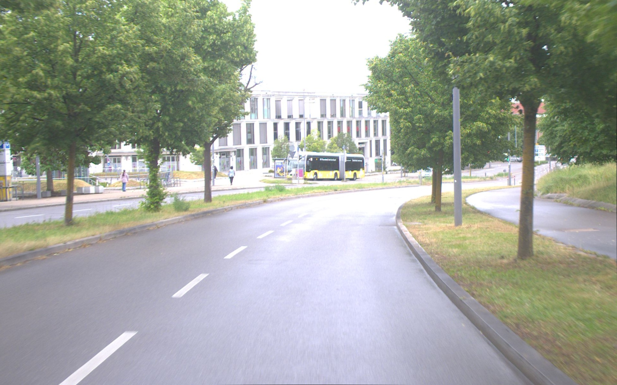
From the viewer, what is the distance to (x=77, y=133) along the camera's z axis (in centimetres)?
2599

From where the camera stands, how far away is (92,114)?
25451 millimetres

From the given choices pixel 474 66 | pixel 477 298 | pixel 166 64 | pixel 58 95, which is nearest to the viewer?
pixel 477 298

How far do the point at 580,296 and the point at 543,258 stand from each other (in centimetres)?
394

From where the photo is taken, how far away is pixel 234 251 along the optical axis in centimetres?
2045

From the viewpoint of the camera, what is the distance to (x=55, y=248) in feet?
63.9

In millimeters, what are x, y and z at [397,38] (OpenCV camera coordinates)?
(2868, -4663, 34450)

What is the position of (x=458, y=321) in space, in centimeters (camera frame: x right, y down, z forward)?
(153, 133, 1107)

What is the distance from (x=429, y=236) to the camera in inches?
923

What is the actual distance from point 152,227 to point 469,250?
35.7 feet

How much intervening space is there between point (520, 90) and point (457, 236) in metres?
8.57

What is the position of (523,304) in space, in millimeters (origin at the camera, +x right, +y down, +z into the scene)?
(2320, 1232, 11786)

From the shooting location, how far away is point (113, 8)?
989 inches

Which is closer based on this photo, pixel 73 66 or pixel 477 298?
pixel 477 298

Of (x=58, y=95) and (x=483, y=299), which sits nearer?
(x=483, y=299)

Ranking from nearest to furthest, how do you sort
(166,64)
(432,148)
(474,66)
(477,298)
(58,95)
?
(477,298), (474,66), (58,95), (166,64), (432,148)

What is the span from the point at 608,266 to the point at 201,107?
22292 millimetres

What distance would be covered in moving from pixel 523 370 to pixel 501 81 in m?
5.70

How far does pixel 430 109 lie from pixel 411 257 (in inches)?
615

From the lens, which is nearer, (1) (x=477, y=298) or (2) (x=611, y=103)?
(1) (x=477, y=298)

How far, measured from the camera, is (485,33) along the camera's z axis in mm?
14457

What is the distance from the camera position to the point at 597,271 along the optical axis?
14.6 metres

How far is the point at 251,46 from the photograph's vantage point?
114 feet
